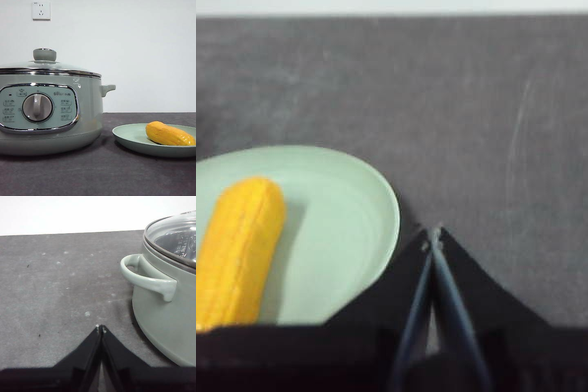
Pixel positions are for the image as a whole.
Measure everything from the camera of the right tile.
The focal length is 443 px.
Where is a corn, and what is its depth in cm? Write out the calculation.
Location: (235, 255)
Opposite edges: (199, 252), (268, 271)
Size in pixels = √((268 − 199)² + (271 − 252)²) = 72 px
Real size ≈ 3.9 cm
Distance = focal length × real size ÷ size in pixels = 443 × 3.9 ÷ 72 = 24.0 cm
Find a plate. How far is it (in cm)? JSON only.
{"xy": [347, 214], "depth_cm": 31.6}
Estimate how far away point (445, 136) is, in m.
0.41
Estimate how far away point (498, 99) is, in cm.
47.0
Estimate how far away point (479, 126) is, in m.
0.42
